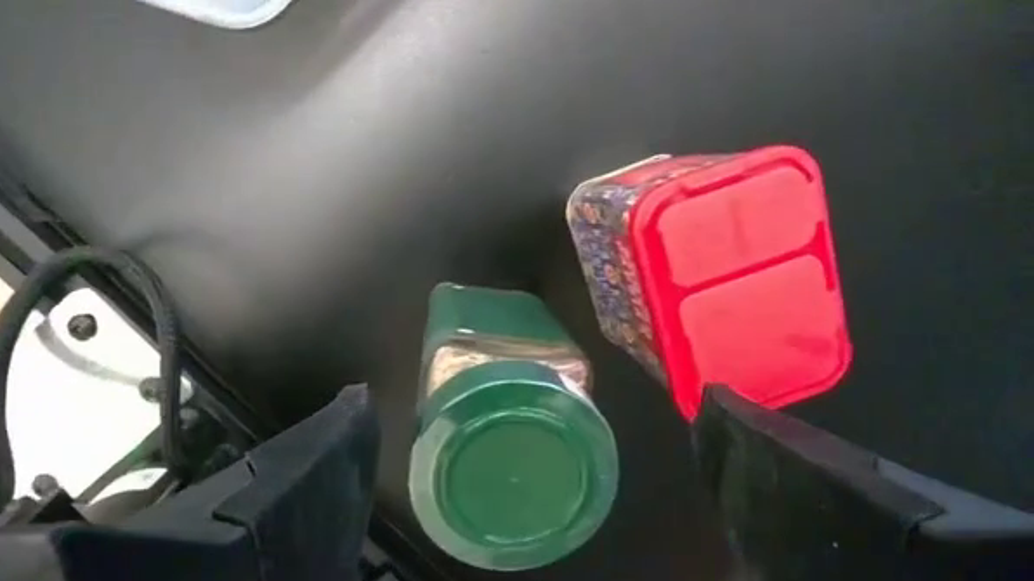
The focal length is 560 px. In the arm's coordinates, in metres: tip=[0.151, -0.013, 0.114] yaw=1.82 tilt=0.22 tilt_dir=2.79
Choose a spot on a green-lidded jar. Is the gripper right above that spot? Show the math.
Green-lidded jar: at (510, 455)
Where the gripper would land: (534, 414)
Gap right in the image ~ -0.004 m
Gap up in the image ~ -0.009 m
Image right, in the arm's axes = (cos(yaw), sin(yaw)) = (cos(1.82), sin(1.82)) = (-0.247, 0.969)
Image up, in the arm's axes = (-sin(yaw), cos(yaw)) = (-0.969, -0.247)
Move = gap right * image right + gap up * image up = -0.004 * (-0.247, 0.969) + (-0.009) * (-0.969, -0.247) = (0.010, -0.002) m
Target = tip + move = (0.151, -0.013) + (0.010, -0.002) = (0.161, -0.015) m
Length of the move = sqrt(0.010**2 + (-0.002)**2) = 0.010 m
Lined up (within 0.02 m)? 0.010 < 0.02, so yes
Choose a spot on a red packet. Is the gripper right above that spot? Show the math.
Red packet: at (726, 285)
Where the gripper would land: (534, 414)
Gap right in the image ~ 0.054 m
Gap up in the image ~ 0.021 m
Image right, in the arm's axes = (cos(yaw), sin(yaw)) = (cos(1.82), sin(1.82)) = (-0.247, 0.969)
Image up, in the arm's axes = (-sin(yaw), cos(yaw)) = (-0.969, -0.247)
Move = gap right * image right + gap up * image up = 0.054 * (-0.247, 0.969) + 0.021 * (-0.969, -0.247) = (-0.034, 0.047) m
Target = tip + move = (0.151, -0.013) + (-0.034, 0.047) = (0.117, 0.034) m
Length of the move = sqrt((-0.034)**2 + 0.047**2) = 0.058 m
Lined up (within 0.02 m)? 0.058 >= 0.02, so no
